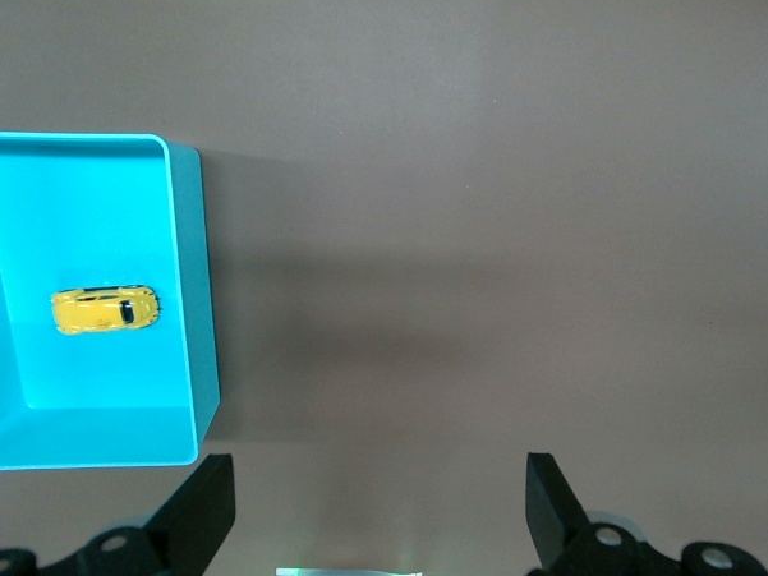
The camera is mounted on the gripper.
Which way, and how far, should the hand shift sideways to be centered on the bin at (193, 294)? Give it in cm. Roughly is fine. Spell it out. left twenty centimetres
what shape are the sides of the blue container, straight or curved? they're mostly straight, giving it a boxy shape with slightly rounded corners.
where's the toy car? it's inside the blue bin.
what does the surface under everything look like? it's a plain, smooth grey-brown surface with a slight sheen.
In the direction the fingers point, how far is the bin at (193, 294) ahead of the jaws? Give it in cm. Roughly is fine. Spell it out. thirty-two centimetres
